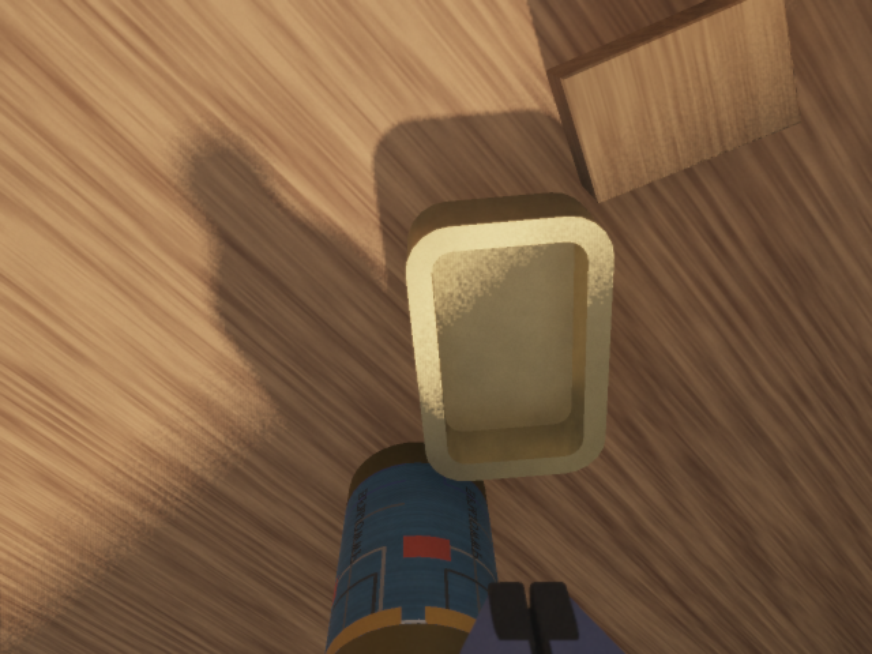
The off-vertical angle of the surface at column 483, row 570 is 0 deg.
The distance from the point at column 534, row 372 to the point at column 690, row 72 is 12.5 cm.
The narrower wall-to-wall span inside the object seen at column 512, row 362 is 5.5 cm.
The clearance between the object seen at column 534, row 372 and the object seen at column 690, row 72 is 0.6 cm.
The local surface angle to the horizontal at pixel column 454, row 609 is 90 deg.
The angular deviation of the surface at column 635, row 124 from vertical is 90 deg.
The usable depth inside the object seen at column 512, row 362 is 2.2 cm.
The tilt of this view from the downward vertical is 27 deg.
